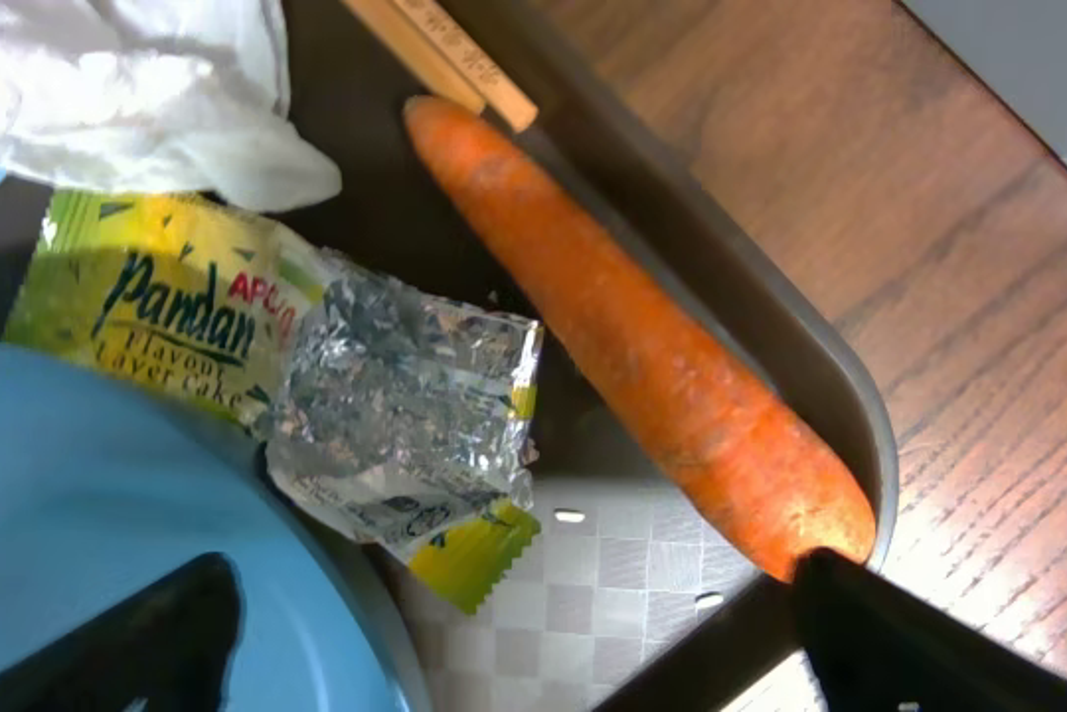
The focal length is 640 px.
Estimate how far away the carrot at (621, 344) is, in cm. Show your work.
True size: about 2.4 cm
Edges: (588, 378), (669, 297)
Apparent size = sqrt((669 - 588)^2 + (378 - 297)^2) = 115 px
Depth = focal length * true size / apparent size = 640 * 2.4 / 115 = 13.4 cm
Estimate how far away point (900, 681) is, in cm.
7.3
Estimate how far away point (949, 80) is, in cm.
14.4
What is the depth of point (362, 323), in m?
0.148
